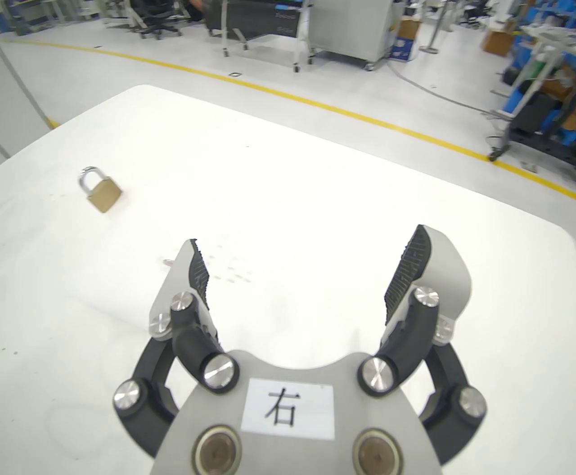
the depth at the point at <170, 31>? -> 373.5 centimetres
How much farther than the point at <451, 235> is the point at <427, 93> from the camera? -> 198.3 centimetres
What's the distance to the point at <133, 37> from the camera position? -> 363.4 centimetres
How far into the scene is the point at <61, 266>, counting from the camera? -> 26.1 centimetres
